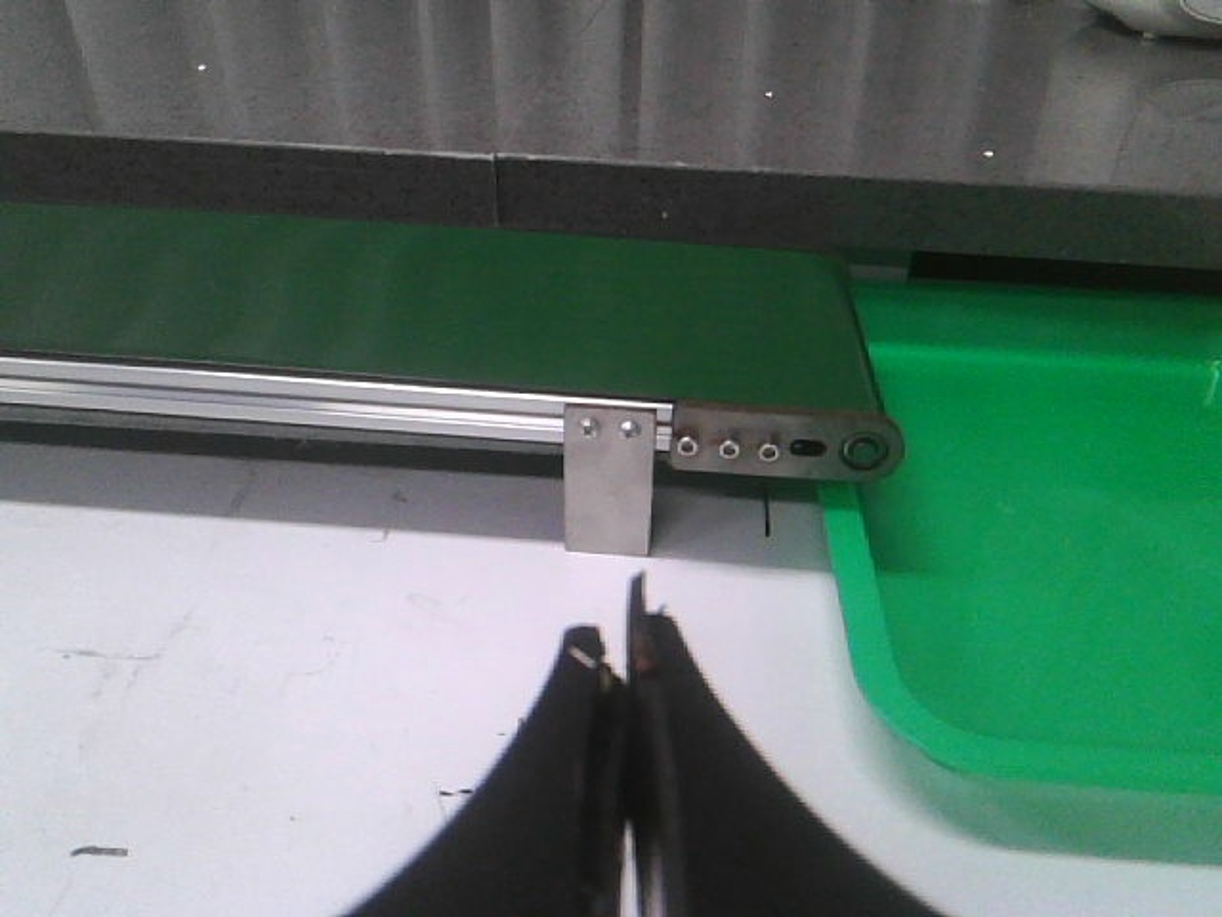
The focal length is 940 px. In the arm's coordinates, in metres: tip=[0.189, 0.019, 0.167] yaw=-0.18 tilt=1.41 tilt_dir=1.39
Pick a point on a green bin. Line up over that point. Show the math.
Green bin: at (1051, 554)
Spot straight below the gripper: below the image
Gap right in the image ≈ 0.173 m
Gap up in the image ≈ 0.217 m
Image right, in the arm's axes = (cos(yaw), sin(yaw)) = (cos(-0.18), sin(-0.18)) = (0.984, -0.179)
Image up, in the arm's axes = (-sin(yaw), cos(yaw)) = (0.179, 0.984)
Move = gap right × image right + gap up × image up = 0.173 × (0.984, -0.179) + 0.217 × (0.179, 0.984) = (0.209, 0.183) m
Target = tip + move = (0.189, 0.019) + (0.209, 0.183) = (0.398, 0.202) m
Length of the move = √(0.209² + 0.183²) = 0.278 m
Lined up to begin with (within 0.02 m)? 0.278 ≥ 0.02, so no
